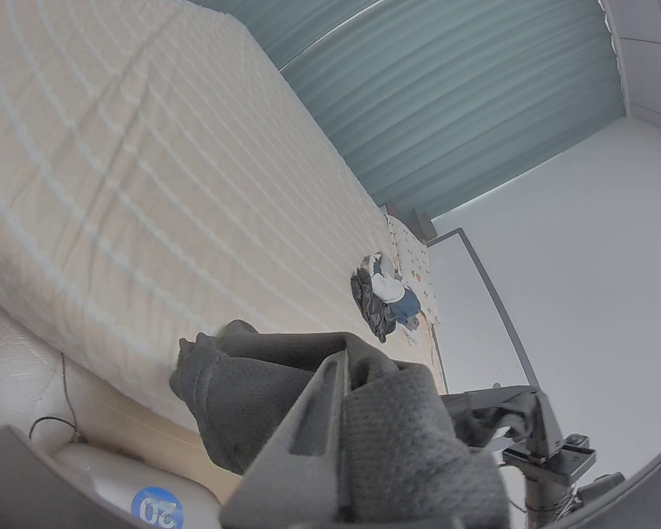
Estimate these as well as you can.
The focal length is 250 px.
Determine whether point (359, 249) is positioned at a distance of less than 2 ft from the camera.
no

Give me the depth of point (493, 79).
4.0 ft

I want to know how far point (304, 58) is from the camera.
4.3 ft

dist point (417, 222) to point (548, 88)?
5.1 ft

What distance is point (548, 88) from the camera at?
3.8 ft

